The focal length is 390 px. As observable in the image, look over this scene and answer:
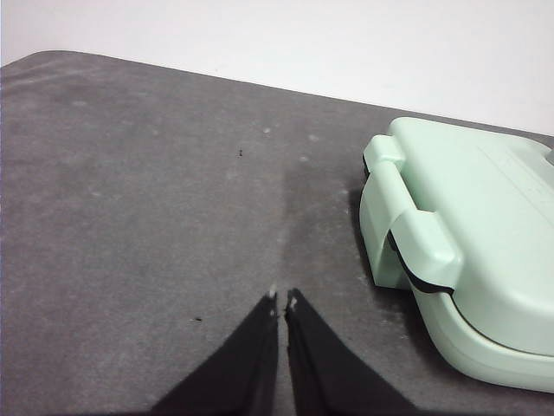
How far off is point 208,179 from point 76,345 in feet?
0.673

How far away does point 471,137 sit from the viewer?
371mm

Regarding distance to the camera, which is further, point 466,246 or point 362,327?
point 362,327

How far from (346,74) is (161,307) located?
1.802 feet

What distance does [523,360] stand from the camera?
0.206 meters

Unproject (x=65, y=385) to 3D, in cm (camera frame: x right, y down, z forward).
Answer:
(-11.2, 9.1, 20.3)

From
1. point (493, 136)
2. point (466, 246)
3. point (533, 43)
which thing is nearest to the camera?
point (466, 246)

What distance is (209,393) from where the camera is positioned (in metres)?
0.071

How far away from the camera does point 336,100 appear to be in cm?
68.9

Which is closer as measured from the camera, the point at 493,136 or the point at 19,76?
the point at 493,136

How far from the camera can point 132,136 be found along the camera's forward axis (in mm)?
441

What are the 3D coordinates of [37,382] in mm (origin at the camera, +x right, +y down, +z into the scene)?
(-126, 89, 201)

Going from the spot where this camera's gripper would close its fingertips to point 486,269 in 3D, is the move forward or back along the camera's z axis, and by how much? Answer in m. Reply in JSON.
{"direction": "forward", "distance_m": 0.087}

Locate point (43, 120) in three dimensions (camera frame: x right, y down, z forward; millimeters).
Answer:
(-262, -96, 433)

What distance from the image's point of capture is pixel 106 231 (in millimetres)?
303

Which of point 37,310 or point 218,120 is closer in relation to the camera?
point 37,310

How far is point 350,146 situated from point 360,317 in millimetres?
300

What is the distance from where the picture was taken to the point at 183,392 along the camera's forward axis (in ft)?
0.236

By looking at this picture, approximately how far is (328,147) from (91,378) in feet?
1.256

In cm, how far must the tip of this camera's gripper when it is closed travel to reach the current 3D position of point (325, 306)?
16.4

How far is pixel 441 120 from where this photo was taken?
70.5cm

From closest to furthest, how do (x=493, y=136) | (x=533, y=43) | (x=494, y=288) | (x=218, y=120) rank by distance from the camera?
1. (x=494, y=288)
2. (x=493, y=136)
3. (x=218, y=120)
4. (x=533, y=43)

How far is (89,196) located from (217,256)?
0.128 m

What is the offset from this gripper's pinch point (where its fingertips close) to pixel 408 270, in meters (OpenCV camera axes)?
(0.073, 0.008, 0.112)

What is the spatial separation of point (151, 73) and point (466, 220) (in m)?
0.554

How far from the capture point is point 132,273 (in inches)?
10.74

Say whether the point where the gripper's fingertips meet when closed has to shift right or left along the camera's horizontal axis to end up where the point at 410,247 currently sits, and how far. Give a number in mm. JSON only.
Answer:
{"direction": "right", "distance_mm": 76}
